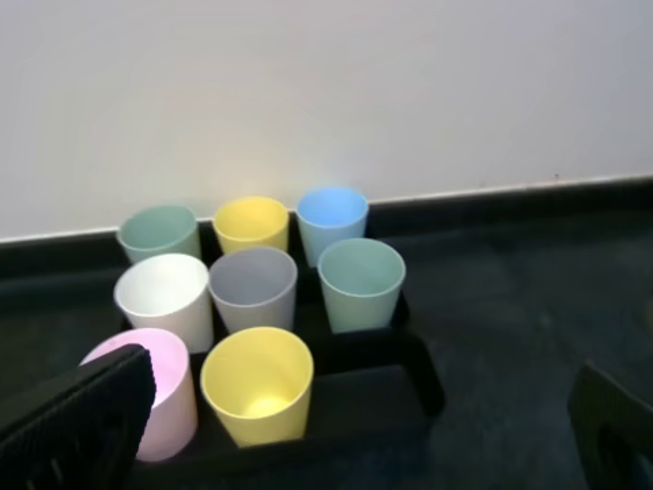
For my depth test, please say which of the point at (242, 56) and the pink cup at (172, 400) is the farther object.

The point at (242, 56).

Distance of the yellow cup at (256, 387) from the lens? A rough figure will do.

35 cm.

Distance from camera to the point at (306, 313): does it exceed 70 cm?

No.

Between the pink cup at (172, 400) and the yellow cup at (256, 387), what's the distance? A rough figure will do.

8 cm.

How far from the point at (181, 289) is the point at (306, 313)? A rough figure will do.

12 cm.

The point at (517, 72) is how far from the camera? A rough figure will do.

45 cm.

